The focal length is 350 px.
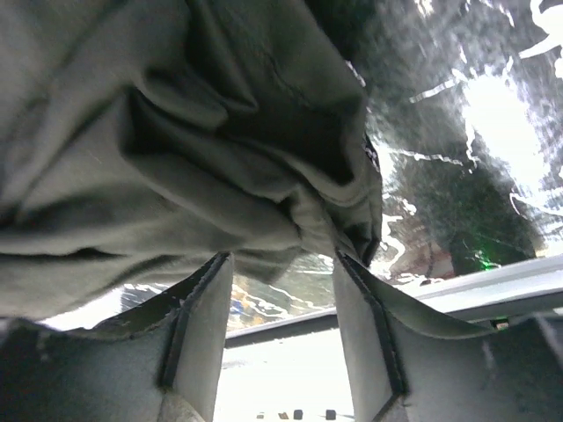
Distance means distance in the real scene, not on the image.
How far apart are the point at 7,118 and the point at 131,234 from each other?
6.0 centimetres

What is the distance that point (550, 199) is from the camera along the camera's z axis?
0.147 meters

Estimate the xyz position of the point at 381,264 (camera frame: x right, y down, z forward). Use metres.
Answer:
(0.058, 0.030, 0.207)

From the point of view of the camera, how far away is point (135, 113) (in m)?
0.084

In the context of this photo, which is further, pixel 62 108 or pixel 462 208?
pixel 462 208

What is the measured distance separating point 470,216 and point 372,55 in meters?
0.099

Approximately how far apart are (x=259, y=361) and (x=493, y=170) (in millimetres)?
387

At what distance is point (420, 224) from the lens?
0.170m

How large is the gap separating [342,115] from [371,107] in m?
0.016

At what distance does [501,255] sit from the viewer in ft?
0.618

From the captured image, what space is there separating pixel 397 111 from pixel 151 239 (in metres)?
0.100

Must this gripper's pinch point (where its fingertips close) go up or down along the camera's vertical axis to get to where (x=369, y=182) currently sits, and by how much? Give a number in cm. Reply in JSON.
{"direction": "up", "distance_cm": 3.2}

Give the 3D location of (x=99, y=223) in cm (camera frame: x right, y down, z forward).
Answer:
(-6.4, 0.3, 11.8)

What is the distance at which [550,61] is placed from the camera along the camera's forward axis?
3.88 inches

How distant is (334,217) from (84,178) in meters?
0.096

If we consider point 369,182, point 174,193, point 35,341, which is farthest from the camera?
point 369,182

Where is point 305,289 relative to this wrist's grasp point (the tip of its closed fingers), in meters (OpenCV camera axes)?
(0.017, 0.034, 0.097)

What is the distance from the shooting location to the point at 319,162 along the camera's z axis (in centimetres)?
11.7

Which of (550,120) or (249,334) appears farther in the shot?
(249,334)

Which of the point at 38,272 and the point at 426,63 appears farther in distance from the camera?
the point at 38,272

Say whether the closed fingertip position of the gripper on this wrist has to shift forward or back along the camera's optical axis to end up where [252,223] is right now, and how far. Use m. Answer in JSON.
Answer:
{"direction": "back", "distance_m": 0.032}

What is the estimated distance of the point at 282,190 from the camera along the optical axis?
116mm

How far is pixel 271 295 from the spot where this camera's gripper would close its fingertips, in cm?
12.0

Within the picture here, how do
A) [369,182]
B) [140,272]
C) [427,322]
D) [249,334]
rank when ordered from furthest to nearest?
[249,334] > [140,272] > [369,182] > [427,322]

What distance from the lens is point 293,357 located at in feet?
1.343

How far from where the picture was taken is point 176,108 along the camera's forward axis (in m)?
0.083

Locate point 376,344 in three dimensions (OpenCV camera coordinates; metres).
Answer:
(0.021, 0.030, 0.079)
